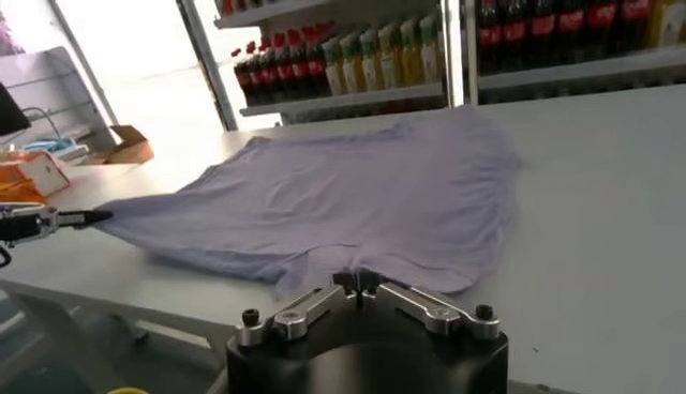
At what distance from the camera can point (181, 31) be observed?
86.57 inches

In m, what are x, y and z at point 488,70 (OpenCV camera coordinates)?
(0.452, -0.419, 1.130)

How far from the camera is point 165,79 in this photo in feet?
8.068

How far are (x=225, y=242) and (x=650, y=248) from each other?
0.452 metres

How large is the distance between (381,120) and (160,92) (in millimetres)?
2354

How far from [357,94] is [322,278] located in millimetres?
1066

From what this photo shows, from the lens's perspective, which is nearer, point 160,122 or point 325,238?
point 325,238

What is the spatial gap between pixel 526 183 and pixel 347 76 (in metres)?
0.994

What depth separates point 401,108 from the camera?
142.6cm

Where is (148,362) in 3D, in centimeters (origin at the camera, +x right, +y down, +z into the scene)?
(-63.4, 51.5, 112.8)

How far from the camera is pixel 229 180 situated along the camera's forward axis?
65.1 centimetres

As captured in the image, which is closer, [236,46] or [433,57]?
[433,57]

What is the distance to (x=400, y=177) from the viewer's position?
52.1cm

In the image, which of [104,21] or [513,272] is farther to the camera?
[104,21]

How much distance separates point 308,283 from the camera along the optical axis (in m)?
0.358

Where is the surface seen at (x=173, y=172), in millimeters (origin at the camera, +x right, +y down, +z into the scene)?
(-386, -63, 787)

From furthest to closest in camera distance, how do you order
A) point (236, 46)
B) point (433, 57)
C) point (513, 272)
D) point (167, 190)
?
point (236, 46)
point (433, 57)
point (167, 190)
point (513, 272)

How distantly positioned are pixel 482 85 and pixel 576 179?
0.816 meters

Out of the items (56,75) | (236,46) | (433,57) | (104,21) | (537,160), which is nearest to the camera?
(537,160)

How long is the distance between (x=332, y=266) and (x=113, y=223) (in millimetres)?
356

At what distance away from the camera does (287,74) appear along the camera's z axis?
4.580 ft

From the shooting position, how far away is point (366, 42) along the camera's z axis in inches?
48.57

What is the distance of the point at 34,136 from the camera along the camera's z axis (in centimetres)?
265.1
